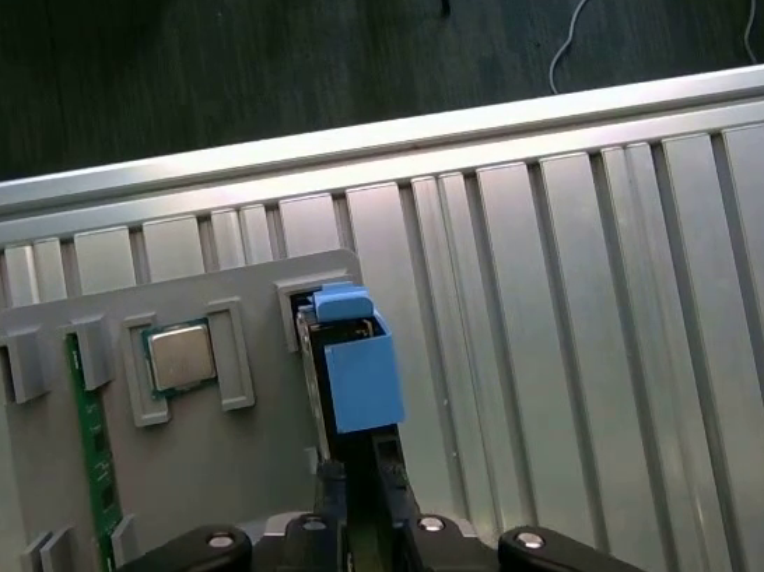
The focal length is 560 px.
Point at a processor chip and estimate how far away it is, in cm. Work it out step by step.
Location: (179, 350)
Endpoints: (174, 326), (186, 388)
Span in pixels = √((186 - 174)² + (388 - 326)²) = 63 px
Physical span ≈ 3.4 cm
Distance = focal length × physical span / span in pixels = 560 × 3.4 / 63 = 30.2 cm
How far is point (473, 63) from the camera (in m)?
1.177
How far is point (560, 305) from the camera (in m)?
0.330
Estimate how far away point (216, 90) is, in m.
1.134
